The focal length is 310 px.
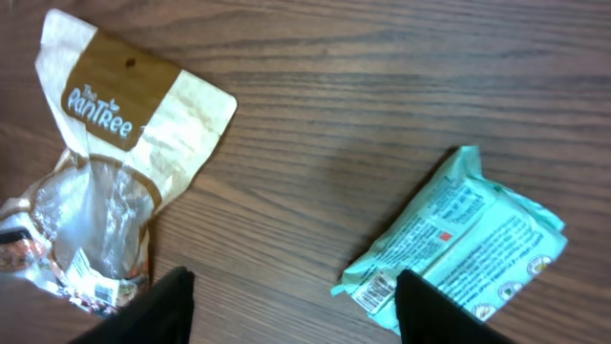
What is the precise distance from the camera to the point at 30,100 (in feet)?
0.898

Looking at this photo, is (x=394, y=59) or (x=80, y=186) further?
(x=80, y=186)

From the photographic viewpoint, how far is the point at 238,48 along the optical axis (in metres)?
0.211

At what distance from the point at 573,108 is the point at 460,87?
57 millimetres

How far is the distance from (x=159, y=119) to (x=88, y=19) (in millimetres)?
120

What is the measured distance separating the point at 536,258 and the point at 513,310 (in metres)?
0.058

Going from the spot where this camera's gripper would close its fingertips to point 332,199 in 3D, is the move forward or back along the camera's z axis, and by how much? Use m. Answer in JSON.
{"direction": "forward", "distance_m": 0.115}

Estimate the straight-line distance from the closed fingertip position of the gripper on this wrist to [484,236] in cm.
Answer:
11.6

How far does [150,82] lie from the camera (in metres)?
0.208

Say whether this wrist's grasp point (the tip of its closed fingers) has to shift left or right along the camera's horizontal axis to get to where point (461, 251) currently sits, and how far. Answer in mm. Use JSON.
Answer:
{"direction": "right", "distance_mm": 86}

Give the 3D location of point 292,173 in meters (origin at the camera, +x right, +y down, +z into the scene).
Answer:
(-0.007, 0.002, 0.215)

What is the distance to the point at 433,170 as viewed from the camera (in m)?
0.189

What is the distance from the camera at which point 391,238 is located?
0.600ft

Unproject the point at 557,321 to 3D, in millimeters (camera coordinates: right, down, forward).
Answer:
(152, 90, 184)

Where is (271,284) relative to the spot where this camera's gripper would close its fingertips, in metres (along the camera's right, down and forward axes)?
(-0.023, 0.052, 0.141)

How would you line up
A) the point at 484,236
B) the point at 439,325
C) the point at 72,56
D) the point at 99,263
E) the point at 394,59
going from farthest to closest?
the point at 99,263 > the point at 72,56 > the point at 394,59 > the point at 484,236 > the point at 439,325

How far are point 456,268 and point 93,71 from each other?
0.858 feet

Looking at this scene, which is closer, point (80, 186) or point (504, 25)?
point (504, 25)

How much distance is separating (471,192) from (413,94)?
2.62 inches

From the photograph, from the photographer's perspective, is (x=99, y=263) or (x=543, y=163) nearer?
(x=543, y=163)

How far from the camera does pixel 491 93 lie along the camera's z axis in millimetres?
174

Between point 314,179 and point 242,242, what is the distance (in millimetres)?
77

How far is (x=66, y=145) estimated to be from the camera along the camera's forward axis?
0.887ft

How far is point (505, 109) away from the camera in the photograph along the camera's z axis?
0.568ft

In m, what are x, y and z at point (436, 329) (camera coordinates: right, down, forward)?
(0.030, 0.035, 0.068)

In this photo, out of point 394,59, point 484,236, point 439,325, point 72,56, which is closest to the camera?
point 439,325

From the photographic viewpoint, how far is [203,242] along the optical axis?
247 mm
